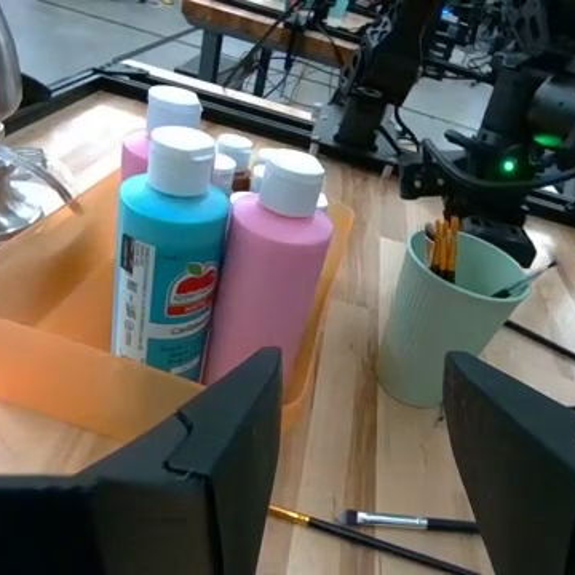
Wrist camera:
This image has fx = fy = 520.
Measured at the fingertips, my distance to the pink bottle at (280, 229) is 5.7 inches.
